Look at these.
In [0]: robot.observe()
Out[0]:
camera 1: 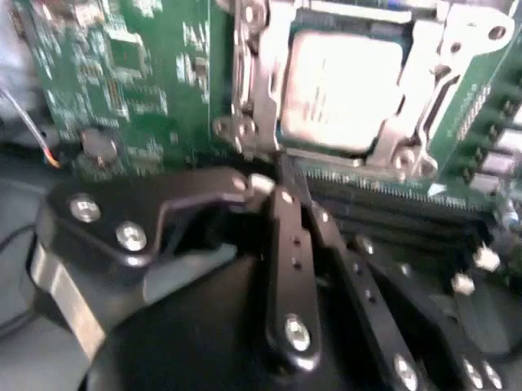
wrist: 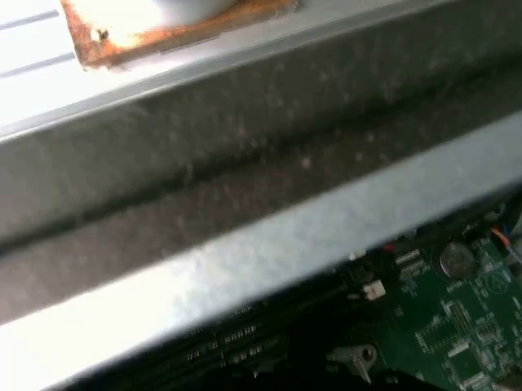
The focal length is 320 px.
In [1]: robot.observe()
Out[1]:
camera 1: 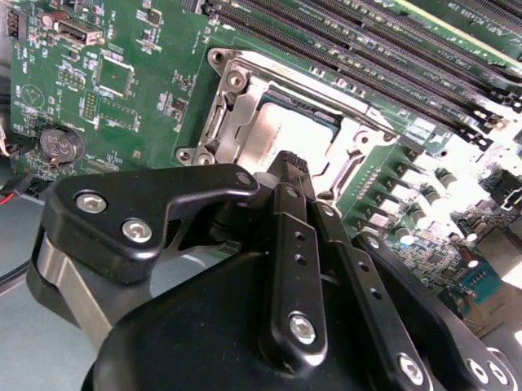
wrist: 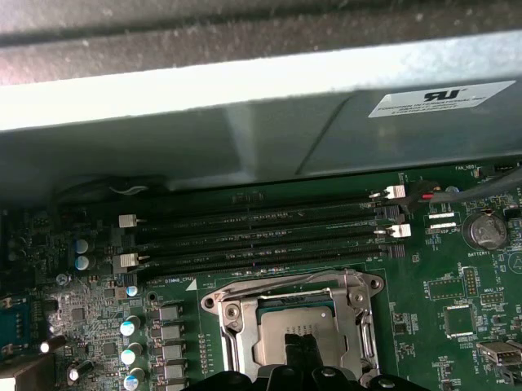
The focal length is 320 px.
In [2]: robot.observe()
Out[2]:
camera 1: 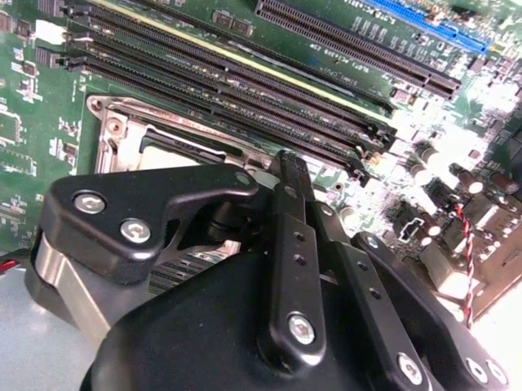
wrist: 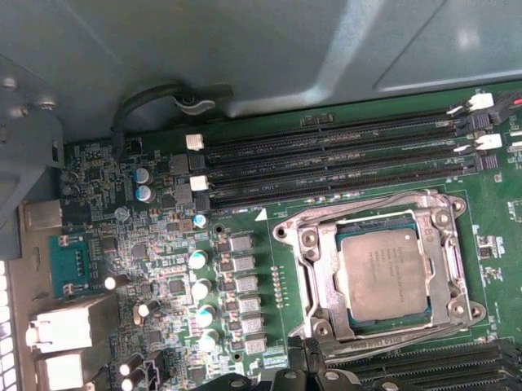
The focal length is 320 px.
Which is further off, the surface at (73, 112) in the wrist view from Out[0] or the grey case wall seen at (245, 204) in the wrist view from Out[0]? The surface at (73, 112) in the wrist view from Out[0]
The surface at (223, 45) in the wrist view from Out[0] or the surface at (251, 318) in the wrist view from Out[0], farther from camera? The surface at (223, 45) in the wrist view from Out[0]
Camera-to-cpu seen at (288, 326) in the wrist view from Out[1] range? 17.1 centimetres
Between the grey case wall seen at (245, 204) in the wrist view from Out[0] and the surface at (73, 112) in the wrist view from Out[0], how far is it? 22.9 centimetres
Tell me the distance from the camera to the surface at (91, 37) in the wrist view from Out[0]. 21.3 centimetres
